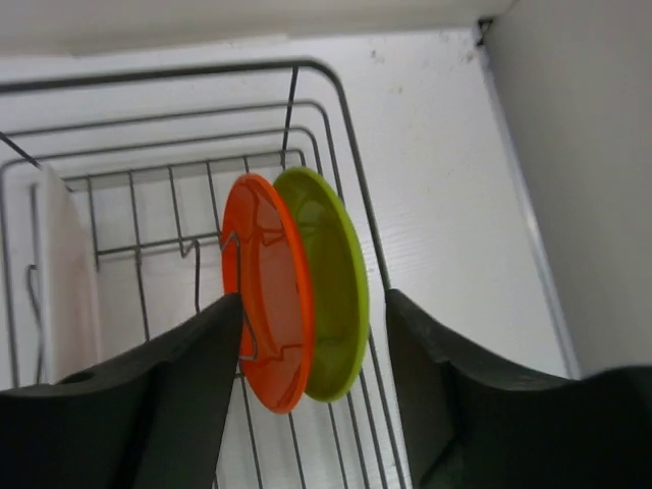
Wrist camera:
The z-distance from the camera to the green plate located at (x=329, y=236) is twenty-three centimetres.
Distance from the fingertips to the rack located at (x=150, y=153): twenty-six centimetres.
The orange plate located at (x=275, y=275) lies roughly nine centimetres from the fingertips.
